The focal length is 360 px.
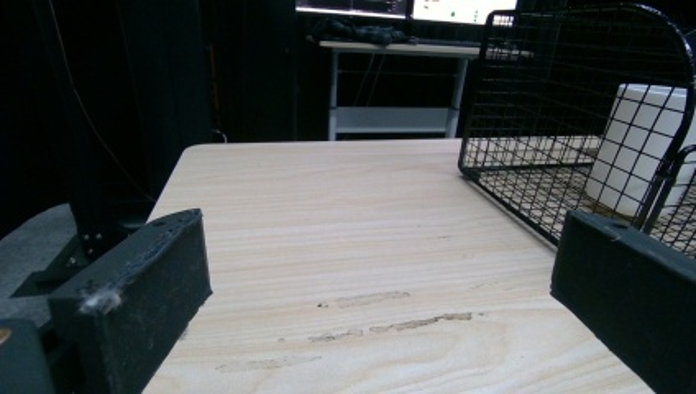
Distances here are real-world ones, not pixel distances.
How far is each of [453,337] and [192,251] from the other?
160 millimetres

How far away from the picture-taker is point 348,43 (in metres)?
1.742

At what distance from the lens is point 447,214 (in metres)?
0.324

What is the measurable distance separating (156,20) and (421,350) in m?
1.365

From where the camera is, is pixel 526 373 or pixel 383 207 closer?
pixel 526 373

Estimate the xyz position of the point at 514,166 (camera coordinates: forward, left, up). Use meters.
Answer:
(0.426, -0.200, 0.037)

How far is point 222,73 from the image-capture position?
177.6cm

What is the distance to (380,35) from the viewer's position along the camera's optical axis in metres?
1.730

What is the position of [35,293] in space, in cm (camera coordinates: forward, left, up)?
(118.3, 104.7, -32.0)

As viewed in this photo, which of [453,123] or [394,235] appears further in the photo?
[453,123]

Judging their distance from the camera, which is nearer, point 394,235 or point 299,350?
point 299,350

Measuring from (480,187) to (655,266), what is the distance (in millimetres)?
320

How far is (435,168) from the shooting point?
429 mm

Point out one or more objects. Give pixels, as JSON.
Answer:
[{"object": "basket", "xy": [565, 81]}, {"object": "cup", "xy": [636, 148]}]

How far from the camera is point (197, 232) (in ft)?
0.261

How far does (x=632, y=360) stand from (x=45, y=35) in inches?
53.74

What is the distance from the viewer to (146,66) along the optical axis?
1214 mm

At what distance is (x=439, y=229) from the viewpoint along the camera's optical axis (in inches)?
11.76
